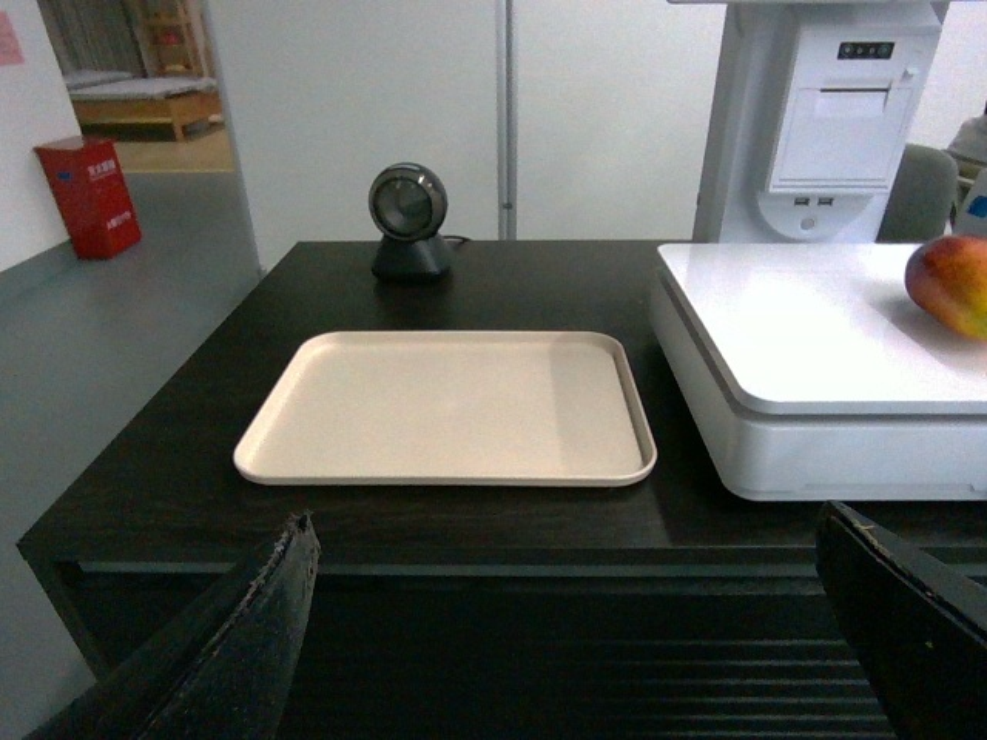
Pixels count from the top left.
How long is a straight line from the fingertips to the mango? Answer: ~438 millimeters
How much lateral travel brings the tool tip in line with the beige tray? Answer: left 123 millimeters
